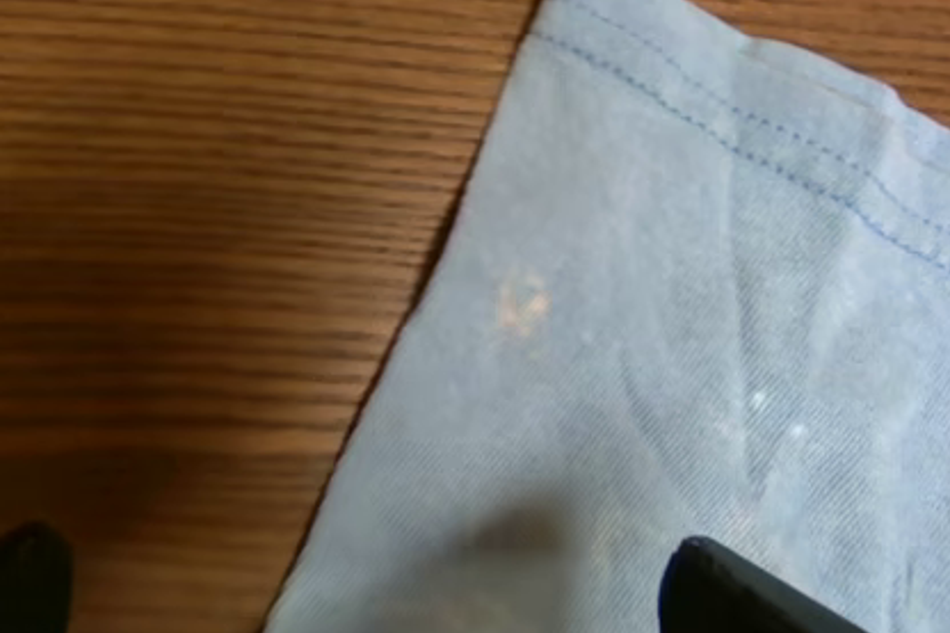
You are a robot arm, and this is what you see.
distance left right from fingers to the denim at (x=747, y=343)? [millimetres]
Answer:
66 mm to the right.
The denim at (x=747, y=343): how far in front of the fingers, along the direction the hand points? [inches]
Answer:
Roughly 1.6 in.
